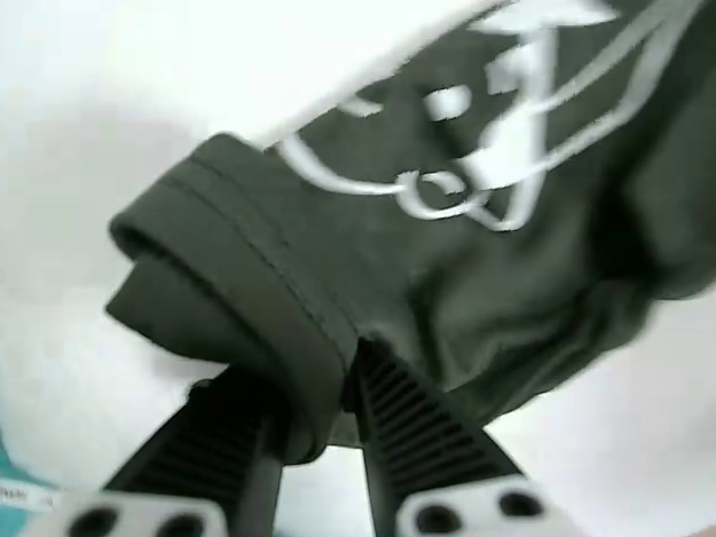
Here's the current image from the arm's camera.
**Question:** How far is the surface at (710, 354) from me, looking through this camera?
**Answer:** 8.3 inches

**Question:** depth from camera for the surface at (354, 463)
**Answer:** 9.5 inches

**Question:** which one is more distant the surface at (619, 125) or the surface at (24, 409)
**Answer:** the surface at (24, 409)

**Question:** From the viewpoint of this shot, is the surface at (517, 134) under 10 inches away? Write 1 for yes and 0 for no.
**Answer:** 1

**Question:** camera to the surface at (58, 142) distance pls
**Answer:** 6.8 inches

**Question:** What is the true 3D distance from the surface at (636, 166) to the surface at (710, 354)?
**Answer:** 3.8 inches

